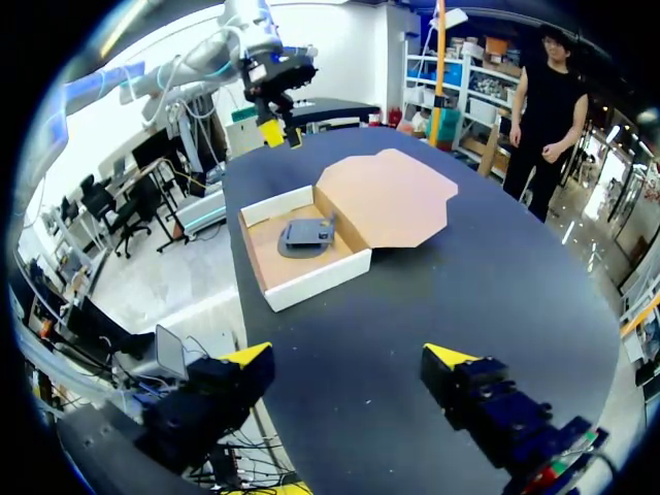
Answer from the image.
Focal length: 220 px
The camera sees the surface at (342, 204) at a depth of 338mm.
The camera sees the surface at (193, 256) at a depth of 1414mm.
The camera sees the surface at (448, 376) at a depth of 70mm.
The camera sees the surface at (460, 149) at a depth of 2330mm.
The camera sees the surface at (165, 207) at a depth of 2017mm.
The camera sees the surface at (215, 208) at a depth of 1451mm.
